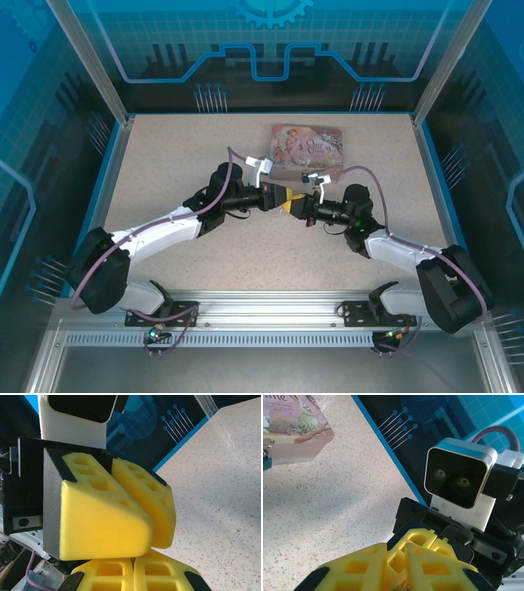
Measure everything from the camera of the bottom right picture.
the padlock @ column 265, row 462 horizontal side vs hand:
left
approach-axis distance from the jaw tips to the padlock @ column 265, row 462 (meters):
0.161
